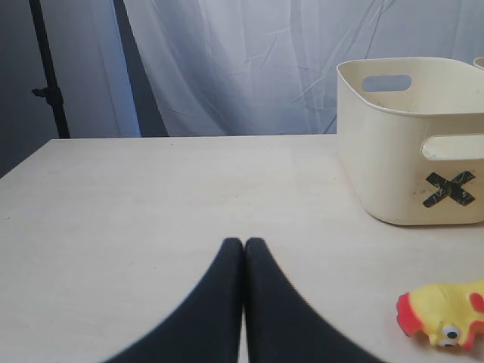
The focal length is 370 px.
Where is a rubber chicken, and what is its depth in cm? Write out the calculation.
Location: (446, 311)
Edge pixels: (440, 283), (440, 345)
Span in pixels = 345 - 283 = 62 px
Physical span: about 4.8 cm
Distance = focal length * physical span / span in pixels = 370 * 4.8 / 62 = 28.6 cm
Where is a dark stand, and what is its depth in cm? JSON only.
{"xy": [53, 94], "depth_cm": 78.4}
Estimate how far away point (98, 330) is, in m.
0.33
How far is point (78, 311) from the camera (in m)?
0.35
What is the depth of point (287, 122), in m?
0.85
